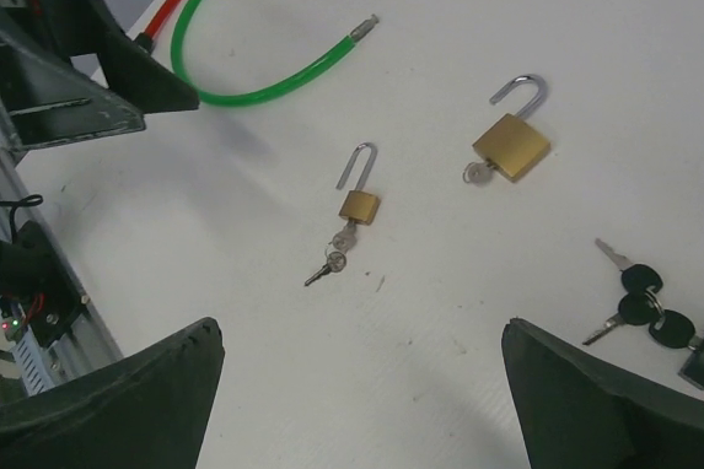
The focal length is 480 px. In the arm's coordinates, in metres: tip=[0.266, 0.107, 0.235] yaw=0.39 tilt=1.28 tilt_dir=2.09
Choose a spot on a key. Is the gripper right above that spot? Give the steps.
Key: at (638, 278)
Spot straight below the gripper: (488, 400)
Gap right in the image ≈ 0.108 m
Gap up in the image ≈ 0.073 m
Image right, in the arm's axes = (cos(yaw), sin(yaw)) = (cos(0.39), sin(0.39)) = (0.925, 0.380)
Image up, in the arm's axes = (-sin(yaw), cos(yaw)) = (-0.380, 0.925)
Move = gap right · image right + gap up · image up = 0.108 · (0.925, 0.380) + 0.073 · (-0.380, 0.925) = (0.072, 0.109) m
Target = tip + move = (0.266, 0.107) + (0.072, 0.109) = (0.338, 0.216) m
Distance to move = √(0.072² + 0.109²) = 0.131 m
Lined up (within 0.02 m)? 0.131 ≥ 0.02, so no
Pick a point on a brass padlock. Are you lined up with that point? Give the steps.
Brass padlock: at (511, 146)
Spot straight below the gripper: (488, 400)
Gap right in the image ≈ 0.039 m
Gap up in the image ≈ 0.190 m
Image right, in the arm's axes = (cos(yaw), sin(yaw)) = (cos(0.39), sin(0.39)) = (0.925, 0.380)
Image up, in the arm's axes = (-sin(yaw), cos(yaw)) = (-0.380, 0.925)
Move = gap right · image right + gap up · image up = 0.039 · (0.925, 0.380) + 0.190 · (-0.380, 0.925) = (-0.036, 0.191) m
Target = tip + move = (0.266, 0.107) + (-0.036, 0.191) = (0.230, 0.298) m
Distance to move = √((-0.036)² + 0.191²) = 0.194 m
Lined up (within 0.02 m)? 0.194 ≥ 0.02, so no
